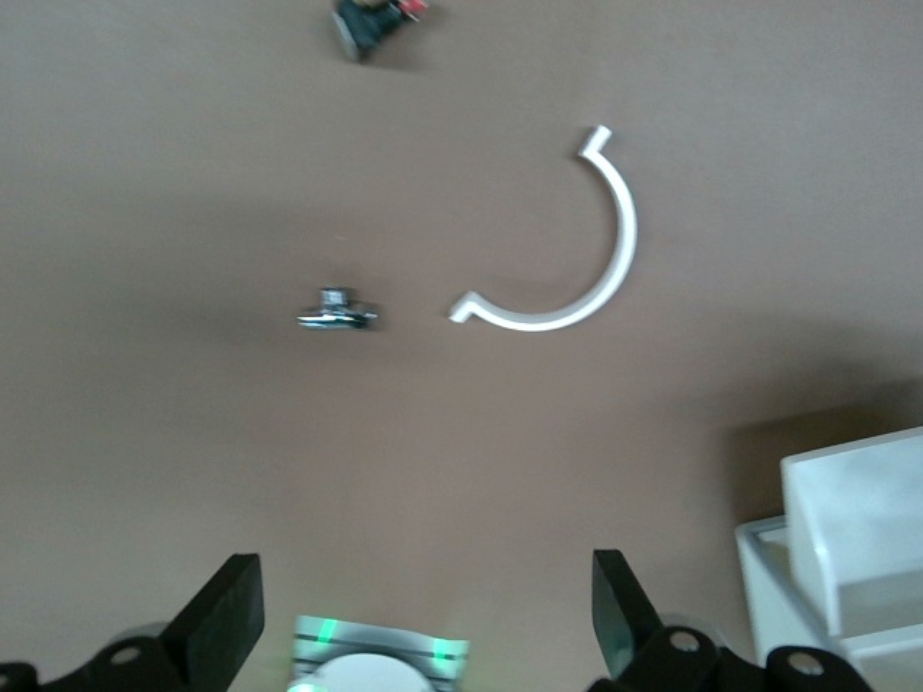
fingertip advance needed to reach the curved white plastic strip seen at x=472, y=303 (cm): 32.5
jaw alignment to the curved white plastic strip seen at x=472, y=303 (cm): right: 1.5, up: 7.6
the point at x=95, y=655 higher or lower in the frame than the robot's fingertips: lower
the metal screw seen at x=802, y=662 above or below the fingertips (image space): below
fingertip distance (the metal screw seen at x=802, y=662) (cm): 9.8
